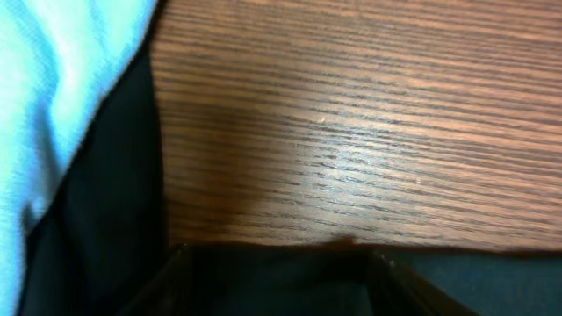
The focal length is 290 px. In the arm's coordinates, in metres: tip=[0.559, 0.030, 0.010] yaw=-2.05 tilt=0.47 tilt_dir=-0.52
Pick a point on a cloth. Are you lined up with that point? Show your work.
Cloth: at (71, 39)
Spot straight below the gripper: (278, 247)
Error right in the picture ≈ -0.064 m
Error up in the picture ≈ 0.069 m
Picture right, in the arm's axes = (cos(yaw), sin(yaw)) = (cos(-2.05), sin(-2.05)) = (-0.461, -0.887)
Picture up, in the arm's axes = (-sin(yaw), cos(yaw)) = (0.887, -0.461)
Move = error right · picture right + error up · picture up = -0.064 · (-0.461, -0.887) + 0.069 · (0.887, -0.461) = (0.091, 0.025) m
Goal = tip + move = (0.559, 0.030) + (0.091, 0.025) = (0.650, 0.055) m
Distance to move = √(0.091² + 0.025²) = 0.094 m
Lined up (within 0.02 m)? 0.094 ≥ 0.02, so no
